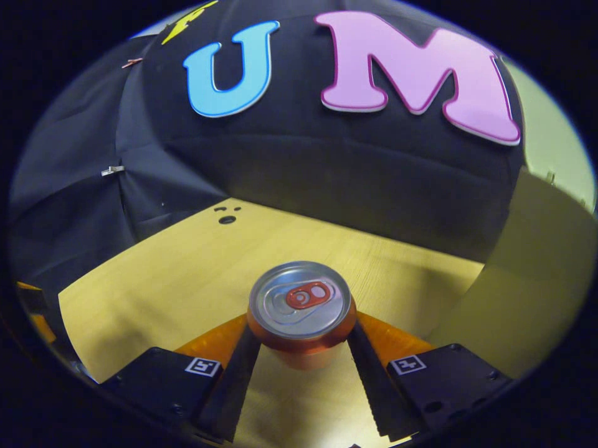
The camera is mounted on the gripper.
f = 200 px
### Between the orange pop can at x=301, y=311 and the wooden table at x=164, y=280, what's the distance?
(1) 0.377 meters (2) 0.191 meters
1

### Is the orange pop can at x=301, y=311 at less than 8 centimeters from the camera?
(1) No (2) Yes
1

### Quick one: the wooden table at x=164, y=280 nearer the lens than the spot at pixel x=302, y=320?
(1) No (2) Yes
1

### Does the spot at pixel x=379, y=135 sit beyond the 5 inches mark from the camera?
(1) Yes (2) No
1

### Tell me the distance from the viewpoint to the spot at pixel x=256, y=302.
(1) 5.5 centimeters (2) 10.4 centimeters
2

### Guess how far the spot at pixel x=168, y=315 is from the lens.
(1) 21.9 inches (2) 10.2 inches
2

